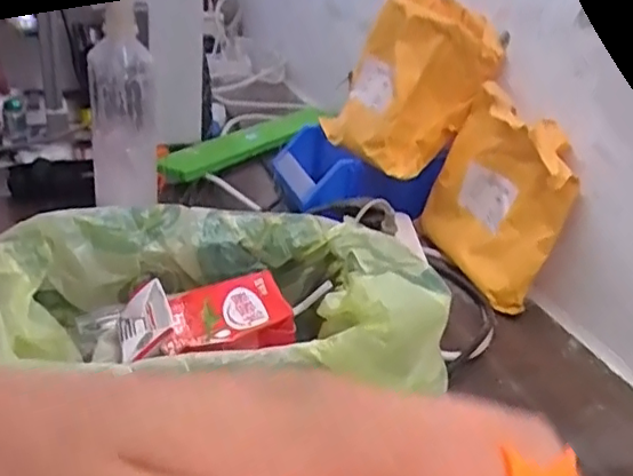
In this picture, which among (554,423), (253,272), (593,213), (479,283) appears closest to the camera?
(253,272)

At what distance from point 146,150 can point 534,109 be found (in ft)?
1.167

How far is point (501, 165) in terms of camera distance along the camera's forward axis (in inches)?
24.13

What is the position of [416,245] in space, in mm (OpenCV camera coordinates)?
(97, 7, 641)

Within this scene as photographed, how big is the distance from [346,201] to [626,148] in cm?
25.6

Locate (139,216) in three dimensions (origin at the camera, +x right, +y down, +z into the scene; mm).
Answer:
(-118, -14, 441)

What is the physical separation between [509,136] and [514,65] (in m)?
0.081

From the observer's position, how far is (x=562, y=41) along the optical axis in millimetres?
550

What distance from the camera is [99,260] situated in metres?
0.431

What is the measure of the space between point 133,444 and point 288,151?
2.150 feet

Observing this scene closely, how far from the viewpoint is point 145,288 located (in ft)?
1.407

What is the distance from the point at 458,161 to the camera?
65.2cm

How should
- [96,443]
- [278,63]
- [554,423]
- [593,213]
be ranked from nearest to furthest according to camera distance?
1. [96,443]
2. [554,423]
3. [593,213]
4. [278,63]

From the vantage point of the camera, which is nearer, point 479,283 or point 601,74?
point 601,74

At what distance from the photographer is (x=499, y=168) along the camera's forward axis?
0.615m

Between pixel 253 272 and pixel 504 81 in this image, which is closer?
pixel 253 272

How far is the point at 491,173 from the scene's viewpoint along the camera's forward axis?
2.078 feet

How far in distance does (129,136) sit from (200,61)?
0.463ft

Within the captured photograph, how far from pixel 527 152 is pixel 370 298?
0.294m

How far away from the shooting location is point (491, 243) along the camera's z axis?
24.11 inches

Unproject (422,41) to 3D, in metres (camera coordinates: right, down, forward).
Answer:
(0.103, -0.191, 0.643)

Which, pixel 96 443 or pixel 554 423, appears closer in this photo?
pixel 96 443

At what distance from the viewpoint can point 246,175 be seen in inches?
34.07
